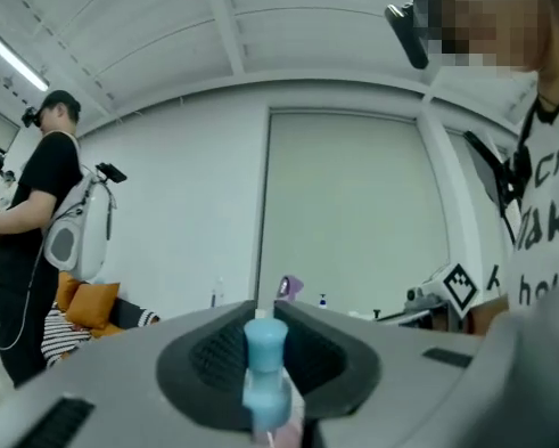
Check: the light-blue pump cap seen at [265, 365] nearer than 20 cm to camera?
Yep
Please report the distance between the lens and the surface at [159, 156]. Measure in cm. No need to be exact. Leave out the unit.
128
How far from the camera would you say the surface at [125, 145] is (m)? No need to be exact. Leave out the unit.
1.40
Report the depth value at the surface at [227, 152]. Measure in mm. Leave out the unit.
1220
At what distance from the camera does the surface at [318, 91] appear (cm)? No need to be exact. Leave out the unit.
130
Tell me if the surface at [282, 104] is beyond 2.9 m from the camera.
Nope
